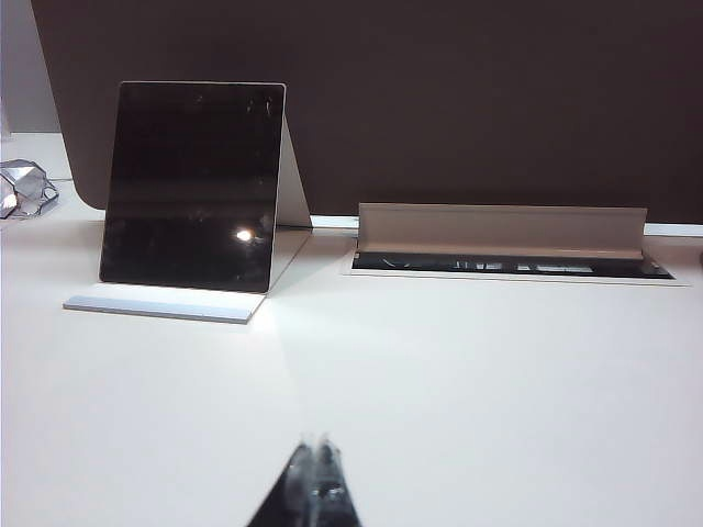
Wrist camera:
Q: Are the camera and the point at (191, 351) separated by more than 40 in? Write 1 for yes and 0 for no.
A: 0
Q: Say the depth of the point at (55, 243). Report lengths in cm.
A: ~71.2 cm
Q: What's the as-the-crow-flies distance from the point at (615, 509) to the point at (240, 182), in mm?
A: ~428 mm
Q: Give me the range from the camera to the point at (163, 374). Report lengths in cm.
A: ~41.4 cm
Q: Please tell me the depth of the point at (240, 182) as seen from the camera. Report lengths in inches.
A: ~20.8 in
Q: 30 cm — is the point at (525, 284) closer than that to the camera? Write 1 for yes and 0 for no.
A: 0
